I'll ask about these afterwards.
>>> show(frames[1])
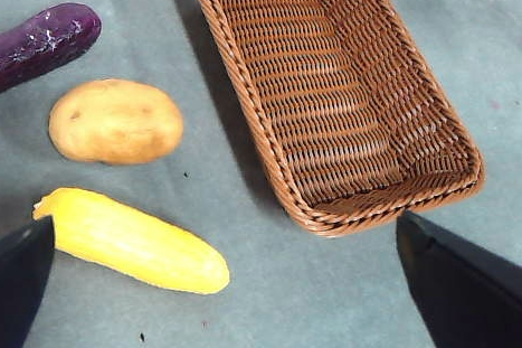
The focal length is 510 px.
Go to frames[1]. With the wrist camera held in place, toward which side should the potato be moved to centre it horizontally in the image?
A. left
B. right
B.
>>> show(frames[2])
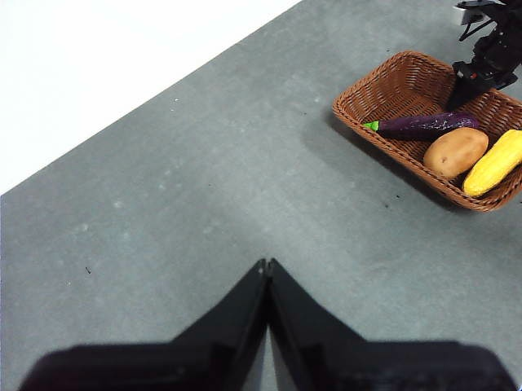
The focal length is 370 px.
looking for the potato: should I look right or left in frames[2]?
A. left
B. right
B.
